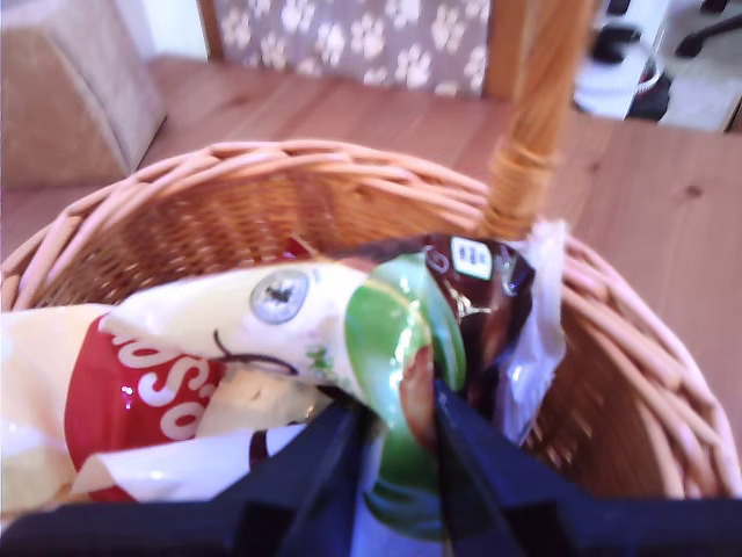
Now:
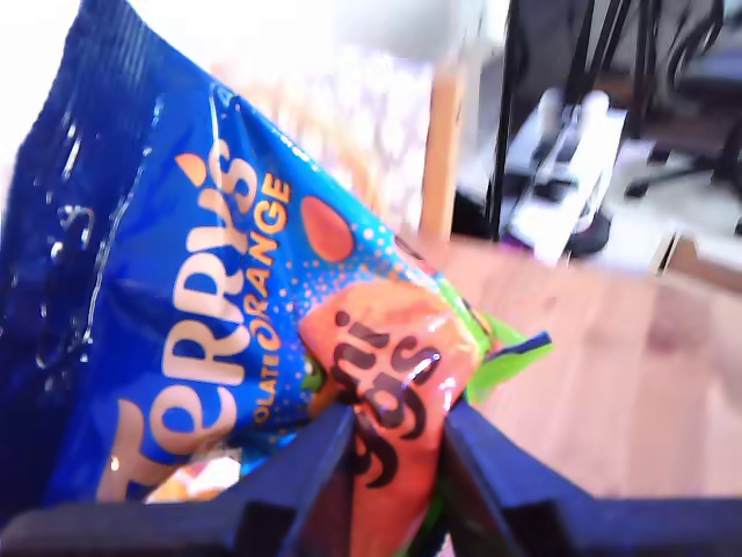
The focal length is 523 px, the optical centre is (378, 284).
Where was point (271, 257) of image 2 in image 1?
out of view
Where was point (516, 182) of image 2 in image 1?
hidden
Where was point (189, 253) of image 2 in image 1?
out of view
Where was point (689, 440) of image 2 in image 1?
out of view
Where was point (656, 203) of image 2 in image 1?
[714, 58]
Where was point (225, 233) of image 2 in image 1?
out of view
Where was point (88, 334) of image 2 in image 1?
out of view
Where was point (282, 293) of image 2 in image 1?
out of view
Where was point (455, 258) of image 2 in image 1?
hidden
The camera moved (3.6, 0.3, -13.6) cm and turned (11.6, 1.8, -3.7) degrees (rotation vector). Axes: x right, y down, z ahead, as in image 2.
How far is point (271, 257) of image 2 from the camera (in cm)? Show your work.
In image 1: out of view, so can't triangulate
Estimated depth ≈ 11.6 cm
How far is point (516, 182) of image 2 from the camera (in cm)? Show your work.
In image 1: hidden, so can't triangulate
Estimated depth ≈ 145.4 cm
